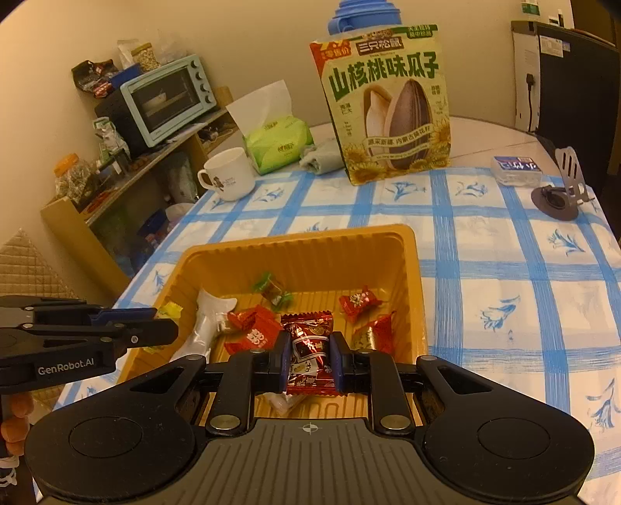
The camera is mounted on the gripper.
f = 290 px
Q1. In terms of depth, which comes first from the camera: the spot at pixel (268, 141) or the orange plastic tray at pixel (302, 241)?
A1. The orange plastic tray at pixel (302, 241)

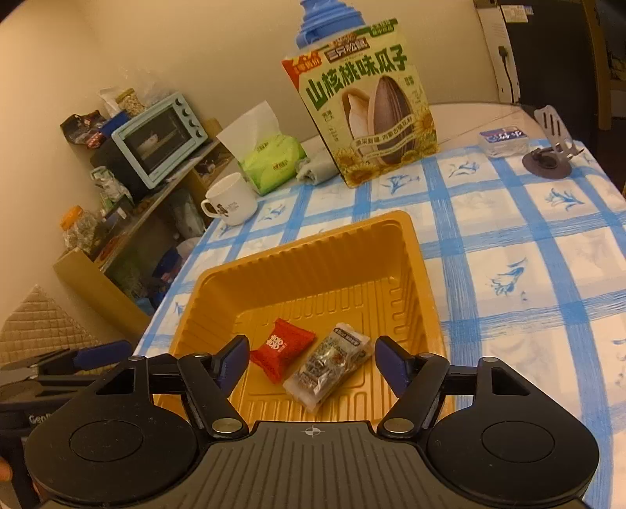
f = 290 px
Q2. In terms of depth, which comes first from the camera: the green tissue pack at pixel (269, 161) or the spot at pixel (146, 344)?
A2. The spot at pixel (146, 344)

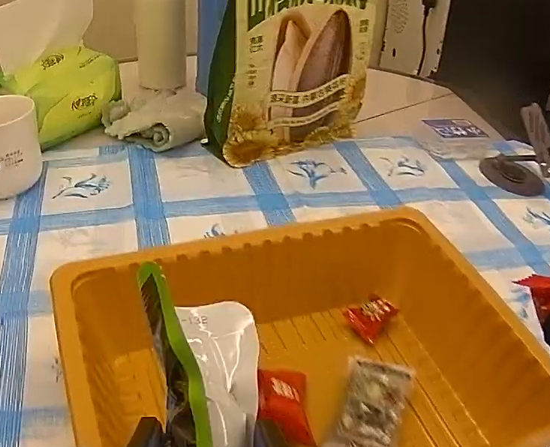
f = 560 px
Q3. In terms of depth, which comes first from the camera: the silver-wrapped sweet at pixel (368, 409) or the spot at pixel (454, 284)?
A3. The silver-wrapped sweet at pixel (368, 409)

